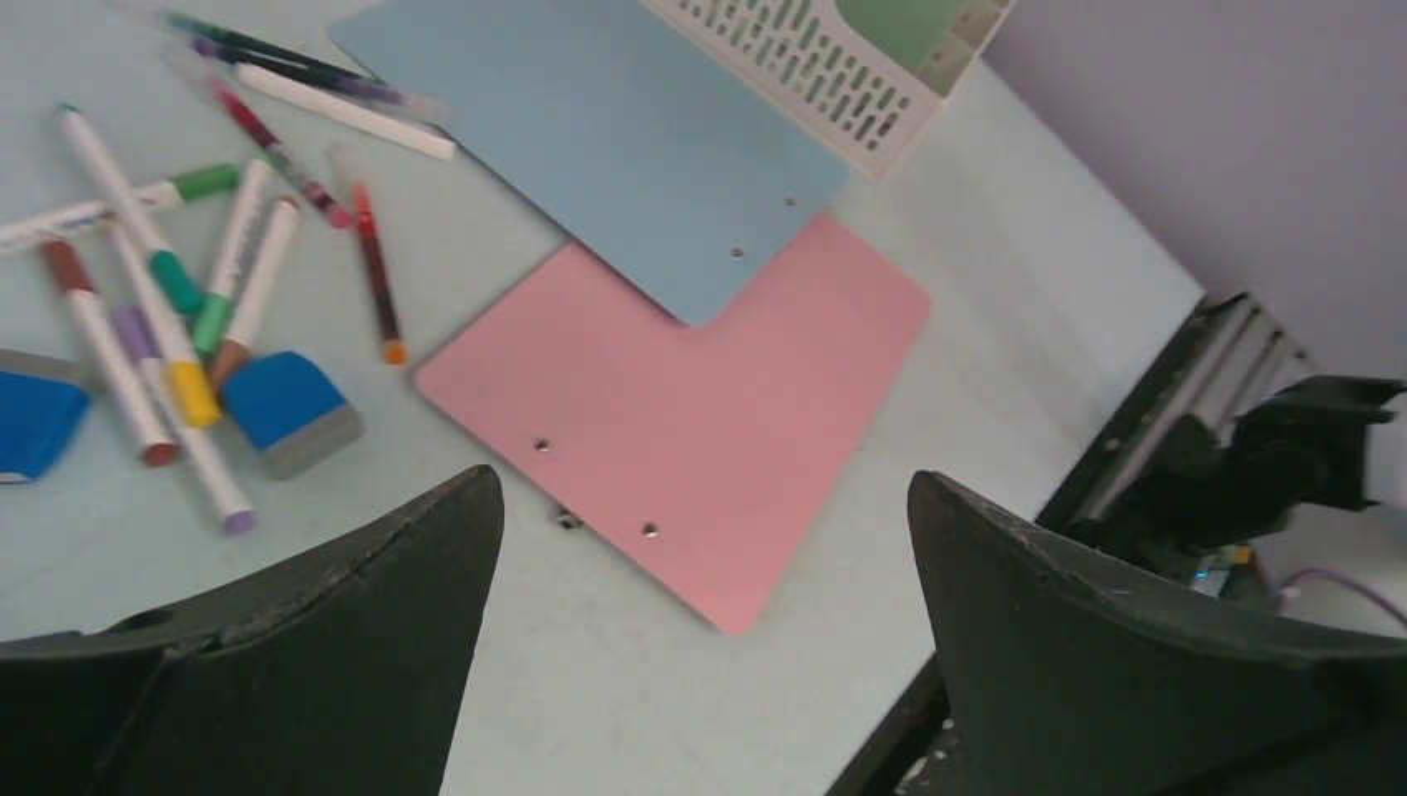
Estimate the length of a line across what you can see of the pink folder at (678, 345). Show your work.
Physical size ≈ 21.9 cm
Edge pixels: (560, 252), (840, 473)
Size in the image = √((840 - 560)² + (473 - 252)²) = 357 px
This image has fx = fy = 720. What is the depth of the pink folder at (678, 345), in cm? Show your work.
Depth = focal length × physical size / size in the image = 720 × 21.9 / 357 = 44.2 cm
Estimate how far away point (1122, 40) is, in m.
0.672
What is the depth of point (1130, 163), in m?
0.715
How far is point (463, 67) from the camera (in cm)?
47.2
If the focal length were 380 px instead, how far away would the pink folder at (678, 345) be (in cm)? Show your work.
Depth = focal length × physical size / size in the image = 380 × 21.9 / 357 = 23.3 cm
